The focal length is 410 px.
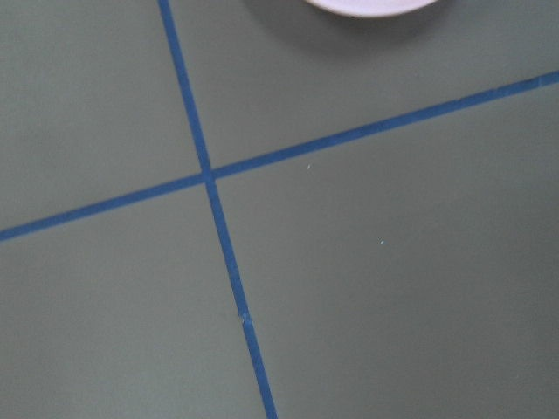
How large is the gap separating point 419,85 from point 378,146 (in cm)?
6.4

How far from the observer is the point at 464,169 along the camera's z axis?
0.36 m

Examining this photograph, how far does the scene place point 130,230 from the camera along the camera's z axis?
1.267ft

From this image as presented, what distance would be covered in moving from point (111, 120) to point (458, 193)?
0.33 meters

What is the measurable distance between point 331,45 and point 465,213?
0.19m

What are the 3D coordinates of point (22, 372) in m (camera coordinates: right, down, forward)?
(-0.254, 0.158, 0.398)

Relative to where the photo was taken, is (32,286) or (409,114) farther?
(32,286)

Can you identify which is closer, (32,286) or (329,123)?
(329,123)

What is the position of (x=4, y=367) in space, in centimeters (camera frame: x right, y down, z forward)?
(-27.2, 15.4, 39.9)

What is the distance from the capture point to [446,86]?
360 millimetres

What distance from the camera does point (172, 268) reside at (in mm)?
385

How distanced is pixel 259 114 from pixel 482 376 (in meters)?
0.32

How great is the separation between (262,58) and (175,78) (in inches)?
3.26

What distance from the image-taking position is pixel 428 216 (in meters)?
0.37

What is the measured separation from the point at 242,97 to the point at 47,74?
0.19 meters

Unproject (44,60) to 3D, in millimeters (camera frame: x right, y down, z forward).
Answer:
(-225, -145, 386)

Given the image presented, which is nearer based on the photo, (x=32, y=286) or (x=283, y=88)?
(x=283, y=88)

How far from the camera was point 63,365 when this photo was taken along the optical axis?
1.296 ft

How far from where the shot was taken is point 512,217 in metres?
0.36

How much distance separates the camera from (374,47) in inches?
14.28

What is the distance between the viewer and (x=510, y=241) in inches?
14.37
